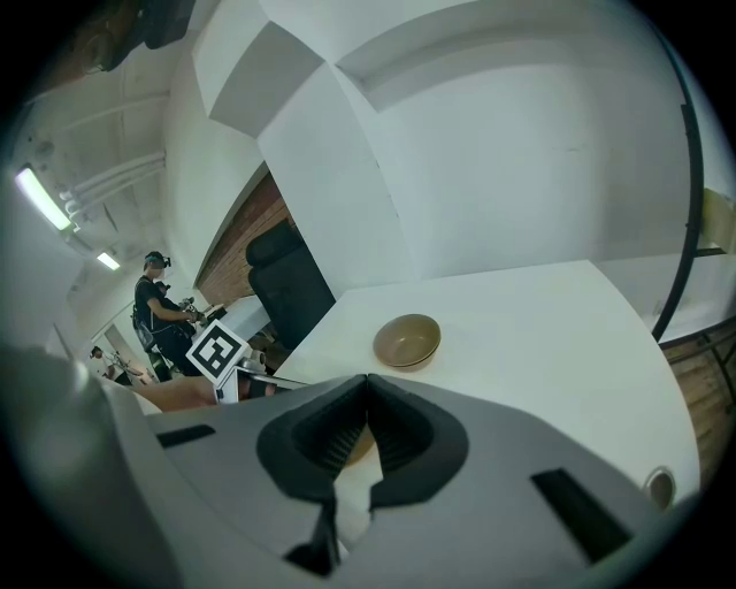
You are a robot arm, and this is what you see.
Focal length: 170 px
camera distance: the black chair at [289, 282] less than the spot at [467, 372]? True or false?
false
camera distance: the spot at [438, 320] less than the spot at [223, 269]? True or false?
true
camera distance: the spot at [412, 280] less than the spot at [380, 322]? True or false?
false
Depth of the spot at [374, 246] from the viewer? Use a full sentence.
The spot at [374, 246] is at a depth of 540 millimetres.
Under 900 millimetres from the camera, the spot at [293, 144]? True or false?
true
